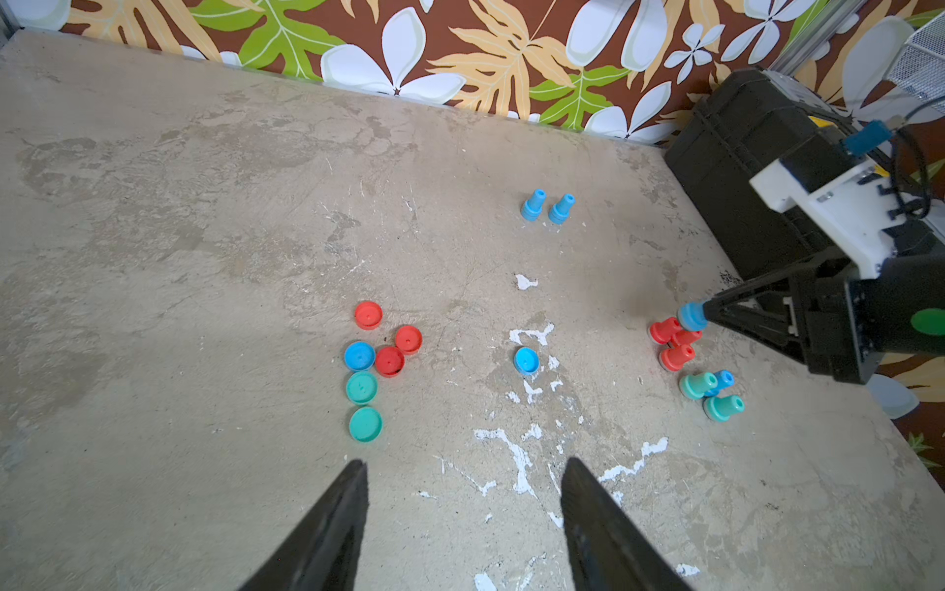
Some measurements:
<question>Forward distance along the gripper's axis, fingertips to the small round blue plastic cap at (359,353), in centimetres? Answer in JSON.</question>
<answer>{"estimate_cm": 18.0}</answer>
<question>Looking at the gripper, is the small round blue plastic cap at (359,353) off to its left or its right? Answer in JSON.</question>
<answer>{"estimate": "left"}</answer>
